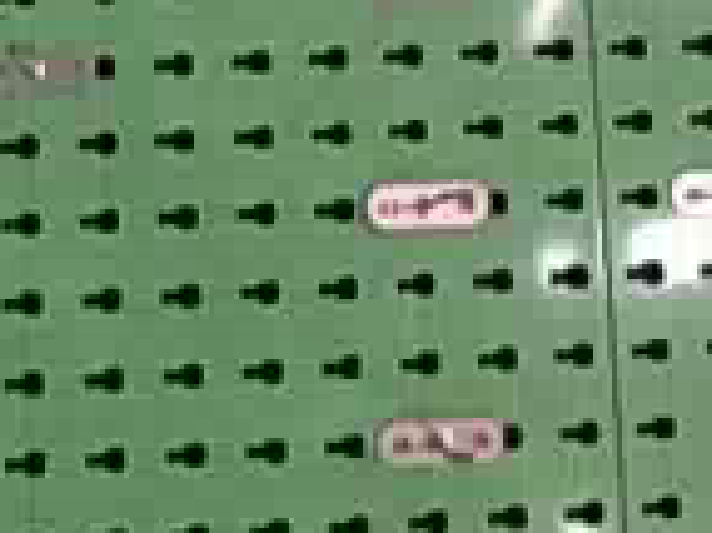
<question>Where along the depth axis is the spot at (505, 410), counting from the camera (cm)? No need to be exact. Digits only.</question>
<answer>72</answer>
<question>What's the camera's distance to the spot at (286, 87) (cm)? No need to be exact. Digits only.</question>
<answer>72</answer>
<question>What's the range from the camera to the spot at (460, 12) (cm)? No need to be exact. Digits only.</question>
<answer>73</answer>
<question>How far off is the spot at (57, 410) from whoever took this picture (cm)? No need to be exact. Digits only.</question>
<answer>71</answer>
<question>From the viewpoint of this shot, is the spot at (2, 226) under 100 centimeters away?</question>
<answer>yep</answer>
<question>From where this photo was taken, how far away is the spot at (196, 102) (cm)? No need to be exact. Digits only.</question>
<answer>72</answer>
